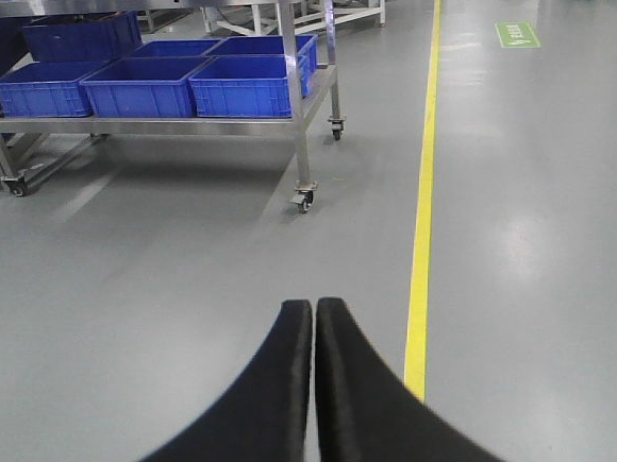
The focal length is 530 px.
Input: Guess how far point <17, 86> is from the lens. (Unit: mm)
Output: 2222mm, roughly.
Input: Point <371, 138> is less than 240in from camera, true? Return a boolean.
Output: True
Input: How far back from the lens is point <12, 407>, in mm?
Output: I'd estimate 1454mm.
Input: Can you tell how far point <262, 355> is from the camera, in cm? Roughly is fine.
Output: Estimated at 9cm.
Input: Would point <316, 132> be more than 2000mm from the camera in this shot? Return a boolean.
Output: True
